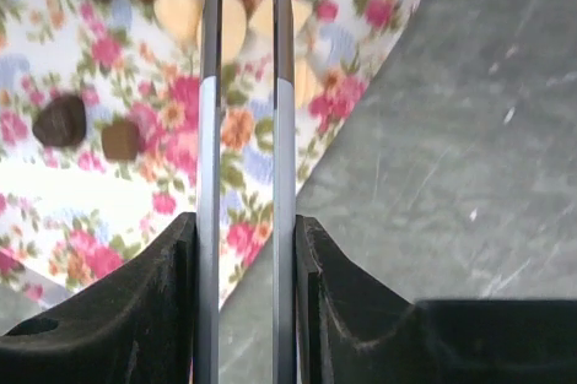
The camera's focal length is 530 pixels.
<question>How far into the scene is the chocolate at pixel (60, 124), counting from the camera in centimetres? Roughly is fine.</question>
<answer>Approximately 31 cm.</answer>
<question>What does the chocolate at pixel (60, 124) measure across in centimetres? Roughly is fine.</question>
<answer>Approximately 3 cm.</answer>
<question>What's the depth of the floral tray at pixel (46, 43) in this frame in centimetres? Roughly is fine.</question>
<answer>Approximately 32 cm.</answer>
